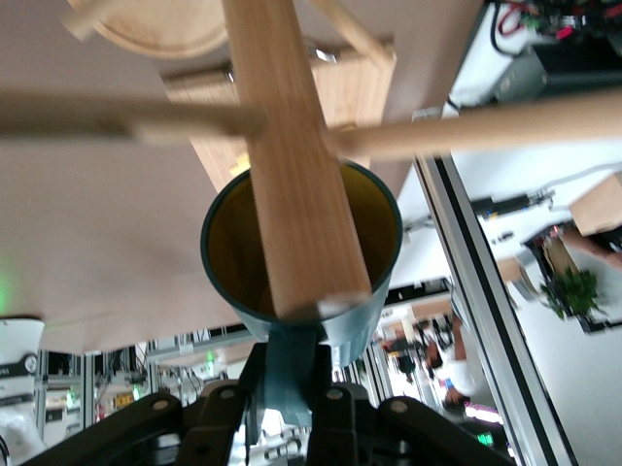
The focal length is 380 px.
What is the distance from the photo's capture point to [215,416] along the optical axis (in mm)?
103

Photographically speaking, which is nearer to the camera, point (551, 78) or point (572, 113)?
point (572, 113)

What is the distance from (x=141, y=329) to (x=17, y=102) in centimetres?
149.7

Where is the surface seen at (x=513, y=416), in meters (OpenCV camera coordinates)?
(0.207, 0.185, 0.387)

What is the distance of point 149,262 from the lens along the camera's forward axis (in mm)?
804

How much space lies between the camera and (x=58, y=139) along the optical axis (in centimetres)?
6.9

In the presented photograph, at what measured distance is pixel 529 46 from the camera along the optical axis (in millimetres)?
443

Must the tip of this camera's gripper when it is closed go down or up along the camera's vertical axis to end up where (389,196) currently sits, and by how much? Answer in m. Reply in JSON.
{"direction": "up", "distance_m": 0.079}

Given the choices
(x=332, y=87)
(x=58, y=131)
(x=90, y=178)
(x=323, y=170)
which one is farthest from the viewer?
(x=90, y=178)

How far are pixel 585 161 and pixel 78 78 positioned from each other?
3.072 ft

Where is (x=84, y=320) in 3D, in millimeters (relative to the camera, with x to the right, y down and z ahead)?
(-684, 249, 1111)

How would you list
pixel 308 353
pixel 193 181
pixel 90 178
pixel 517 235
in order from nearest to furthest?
pixel 308 353 < pixel 90 178 < pixel 193 181 < pixel 517 235

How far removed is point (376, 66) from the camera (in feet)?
1.313

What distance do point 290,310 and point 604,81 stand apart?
1.758 feet

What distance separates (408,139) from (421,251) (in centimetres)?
117.0

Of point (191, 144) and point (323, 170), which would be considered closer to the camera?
point (323, 170)

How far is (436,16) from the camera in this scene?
0.374 m

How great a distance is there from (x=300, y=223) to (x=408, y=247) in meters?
1.058

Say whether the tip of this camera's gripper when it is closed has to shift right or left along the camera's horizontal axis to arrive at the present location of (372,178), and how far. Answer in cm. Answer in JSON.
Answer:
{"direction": "right", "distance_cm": 3.5}

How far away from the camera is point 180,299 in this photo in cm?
112.4

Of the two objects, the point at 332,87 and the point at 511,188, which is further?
the point at 511,188

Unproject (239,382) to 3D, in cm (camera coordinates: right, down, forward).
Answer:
(-2.6, 5.0, 12.8)

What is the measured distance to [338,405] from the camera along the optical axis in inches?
4.39

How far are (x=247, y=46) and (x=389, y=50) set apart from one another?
32.2 centimetres

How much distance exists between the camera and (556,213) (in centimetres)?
113.0

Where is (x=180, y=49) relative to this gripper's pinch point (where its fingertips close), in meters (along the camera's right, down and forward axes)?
(-0.110, -0.230, 0.171)

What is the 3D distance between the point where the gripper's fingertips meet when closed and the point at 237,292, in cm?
4.5
